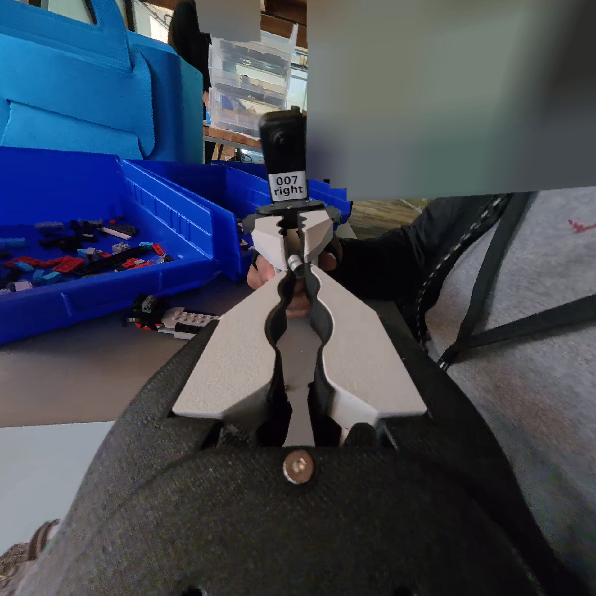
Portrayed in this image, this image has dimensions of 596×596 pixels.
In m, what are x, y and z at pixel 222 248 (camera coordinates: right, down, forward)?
(-0.100, -0.065, 0.331)

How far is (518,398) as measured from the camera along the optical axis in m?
0.18

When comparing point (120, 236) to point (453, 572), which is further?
point (120, 236)

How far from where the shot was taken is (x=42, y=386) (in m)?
0.19

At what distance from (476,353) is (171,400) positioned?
0.24 metres

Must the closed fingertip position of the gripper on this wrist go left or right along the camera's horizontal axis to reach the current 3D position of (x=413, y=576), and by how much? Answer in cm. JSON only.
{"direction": "right", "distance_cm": 1.7}

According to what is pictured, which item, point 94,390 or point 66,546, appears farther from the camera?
point 94,390

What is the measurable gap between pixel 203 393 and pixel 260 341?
0.080ft

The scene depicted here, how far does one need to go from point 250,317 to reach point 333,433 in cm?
14.5

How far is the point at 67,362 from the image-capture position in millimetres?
209

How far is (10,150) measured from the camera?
0.33 metres

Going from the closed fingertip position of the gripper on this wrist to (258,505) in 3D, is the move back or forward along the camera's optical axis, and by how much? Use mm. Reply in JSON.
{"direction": "back", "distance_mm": 107}

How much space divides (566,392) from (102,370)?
1.082 feet

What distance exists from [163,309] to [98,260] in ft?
0.49

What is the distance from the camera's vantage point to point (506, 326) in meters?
0.18

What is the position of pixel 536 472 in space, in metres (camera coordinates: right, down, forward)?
(0.160, 0.117, 0.167)

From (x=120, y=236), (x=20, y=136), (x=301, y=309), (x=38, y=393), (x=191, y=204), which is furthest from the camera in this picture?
(x=20, y=136)

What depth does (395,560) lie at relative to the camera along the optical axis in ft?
0.13

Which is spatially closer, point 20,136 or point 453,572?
point 453,572

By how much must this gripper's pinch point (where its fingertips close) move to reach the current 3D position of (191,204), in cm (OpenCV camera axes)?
(-12.8, -9.6, 14.9)

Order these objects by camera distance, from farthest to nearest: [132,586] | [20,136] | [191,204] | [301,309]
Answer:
1. [20,136]
2. [191,204]
3. [301,309]
4. [132,586]

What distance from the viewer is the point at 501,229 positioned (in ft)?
0.72

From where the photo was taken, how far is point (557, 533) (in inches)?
6.30

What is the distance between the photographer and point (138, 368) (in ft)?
0.71

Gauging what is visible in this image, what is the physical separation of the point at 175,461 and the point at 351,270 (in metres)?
0.34

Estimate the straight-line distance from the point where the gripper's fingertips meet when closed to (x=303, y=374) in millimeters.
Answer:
136

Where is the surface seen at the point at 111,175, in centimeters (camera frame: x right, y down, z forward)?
(-30.9, -20.3, 41.5)
